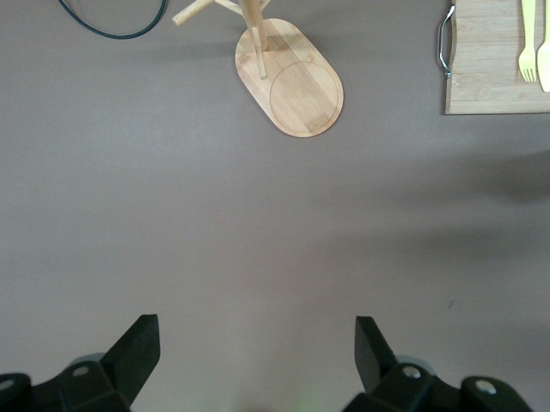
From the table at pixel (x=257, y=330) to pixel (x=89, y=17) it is 0.65 metres.
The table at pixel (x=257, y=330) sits 0.66 metres from the camera.
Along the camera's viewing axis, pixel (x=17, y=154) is 0.62 metres out.
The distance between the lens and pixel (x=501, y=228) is 0.62 metres.
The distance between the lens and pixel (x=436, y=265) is 0.63 metres.
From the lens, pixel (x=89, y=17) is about 0.58 metres away.
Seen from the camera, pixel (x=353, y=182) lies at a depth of 0.61 metres.
